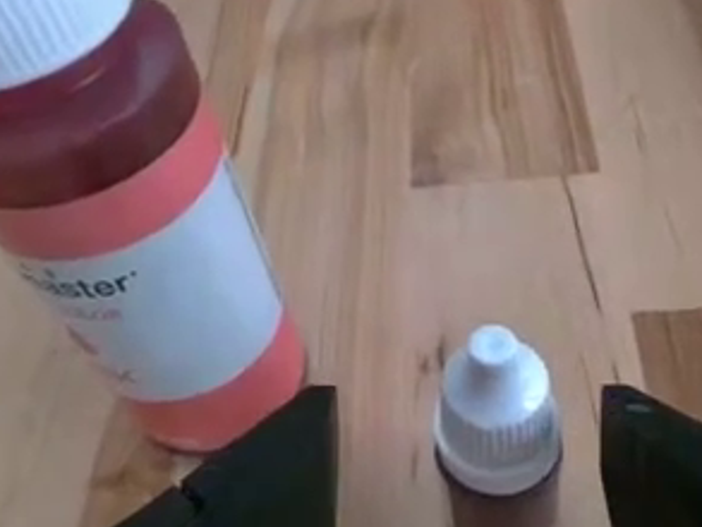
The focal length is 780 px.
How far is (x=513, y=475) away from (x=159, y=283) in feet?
0.179

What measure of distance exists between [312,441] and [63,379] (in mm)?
93

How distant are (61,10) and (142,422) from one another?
7.8 centimetres

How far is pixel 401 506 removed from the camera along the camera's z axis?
13.2 centimetres

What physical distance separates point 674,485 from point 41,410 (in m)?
0.124

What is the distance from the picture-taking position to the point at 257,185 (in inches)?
7.47

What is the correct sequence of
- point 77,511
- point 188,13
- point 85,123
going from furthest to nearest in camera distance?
point 188,13
point 77,511
point 85,123

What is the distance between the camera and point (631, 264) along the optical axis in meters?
0.156

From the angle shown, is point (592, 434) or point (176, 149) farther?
point (592, 434)

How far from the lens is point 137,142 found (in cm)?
9.4

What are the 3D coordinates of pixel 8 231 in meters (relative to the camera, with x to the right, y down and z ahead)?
(-0.042, -0.004, 0.099)

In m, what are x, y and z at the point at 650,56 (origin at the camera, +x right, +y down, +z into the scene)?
(0.078, -0.054, 0.197)

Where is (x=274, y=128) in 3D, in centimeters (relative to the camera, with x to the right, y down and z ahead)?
(-1.9, -3.5, 20.3)

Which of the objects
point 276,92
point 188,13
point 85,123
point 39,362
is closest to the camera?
point 85,123

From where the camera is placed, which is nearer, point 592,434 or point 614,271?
point 592,434

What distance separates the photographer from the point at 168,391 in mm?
126

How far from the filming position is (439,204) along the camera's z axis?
0.176m

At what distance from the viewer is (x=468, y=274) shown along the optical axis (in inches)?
6.36

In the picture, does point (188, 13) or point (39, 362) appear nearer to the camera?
point (39, 362)

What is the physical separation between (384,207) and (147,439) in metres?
0.072

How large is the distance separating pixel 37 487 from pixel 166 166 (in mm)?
81

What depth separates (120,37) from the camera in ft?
0.294

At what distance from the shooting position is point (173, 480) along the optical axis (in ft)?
0.468
